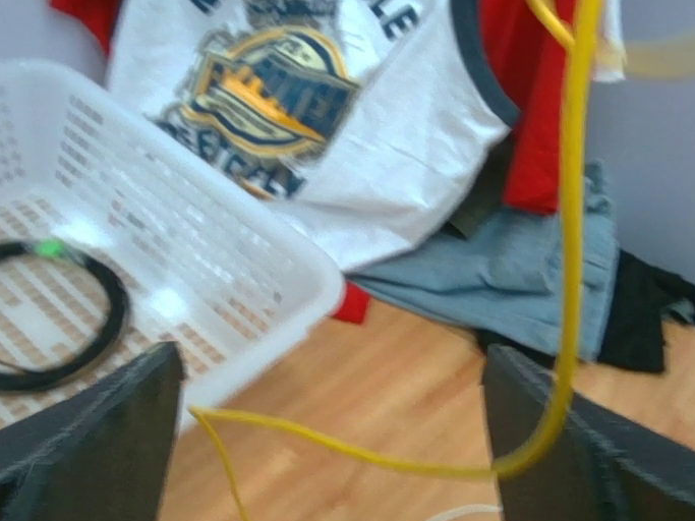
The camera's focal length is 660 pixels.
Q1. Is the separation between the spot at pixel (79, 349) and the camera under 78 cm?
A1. Yes.

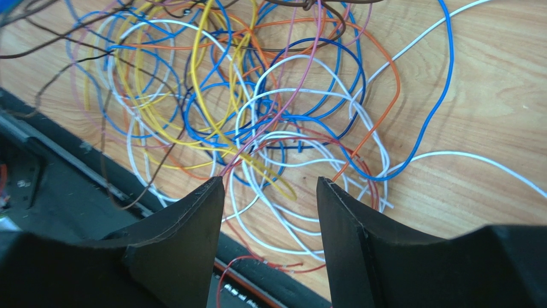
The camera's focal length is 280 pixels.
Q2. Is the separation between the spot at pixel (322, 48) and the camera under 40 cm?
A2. Yes.

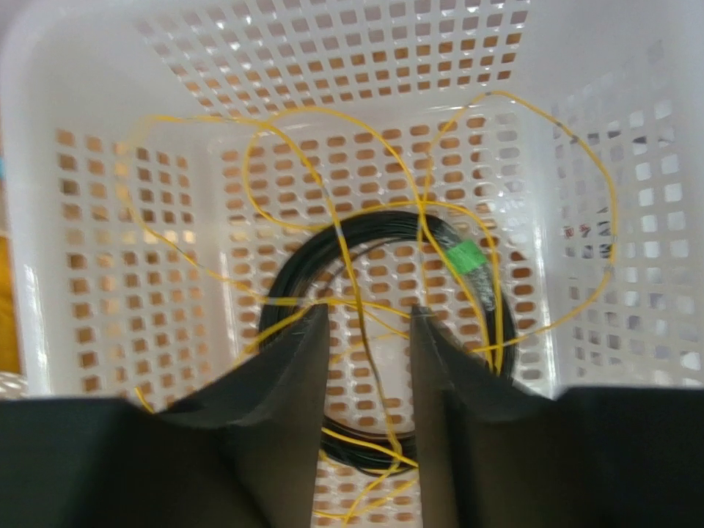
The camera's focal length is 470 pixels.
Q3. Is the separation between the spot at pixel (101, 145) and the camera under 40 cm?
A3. Yes.

